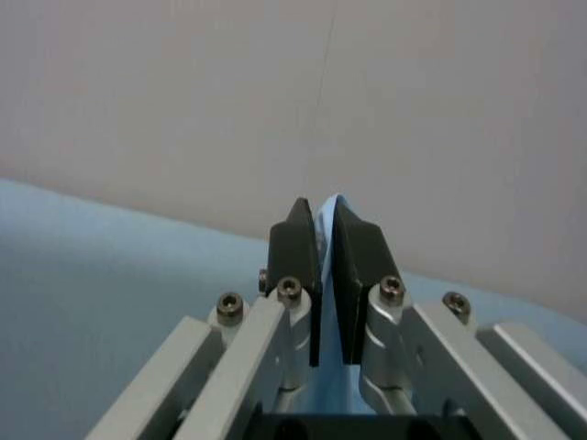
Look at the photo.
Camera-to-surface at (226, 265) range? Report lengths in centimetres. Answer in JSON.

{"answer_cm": 46.1}

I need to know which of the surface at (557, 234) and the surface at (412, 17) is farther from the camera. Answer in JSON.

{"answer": "surface at (557, 234)"}

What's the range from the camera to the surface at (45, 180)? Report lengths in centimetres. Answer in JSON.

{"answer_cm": 51.0}

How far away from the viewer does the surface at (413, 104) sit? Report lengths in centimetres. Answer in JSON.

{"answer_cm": 52.0}

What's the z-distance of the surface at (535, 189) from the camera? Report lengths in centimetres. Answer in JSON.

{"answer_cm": 58.2}

